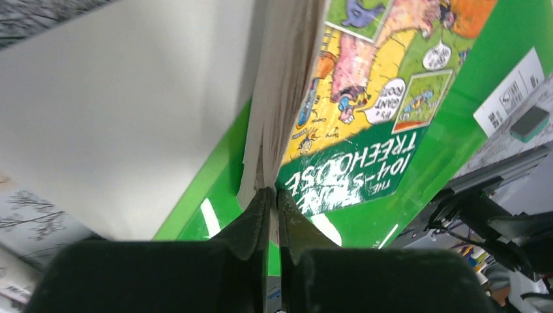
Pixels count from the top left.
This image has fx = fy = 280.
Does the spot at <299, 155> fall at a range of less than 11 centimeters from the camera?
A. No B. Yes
A
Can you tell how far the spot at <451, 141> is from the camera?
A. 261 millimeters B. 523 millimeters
A
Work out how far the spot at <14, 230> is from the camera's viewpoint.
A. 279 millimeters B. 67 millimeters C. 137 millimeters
C
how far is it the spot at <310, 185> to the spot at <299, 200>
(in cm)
1.1 centimeters.
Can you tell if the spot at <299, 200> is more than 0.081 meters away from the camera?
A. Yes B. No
A
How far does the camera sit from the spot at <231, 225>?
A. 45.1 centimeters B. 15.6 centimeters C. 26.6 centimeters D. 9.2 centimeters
D
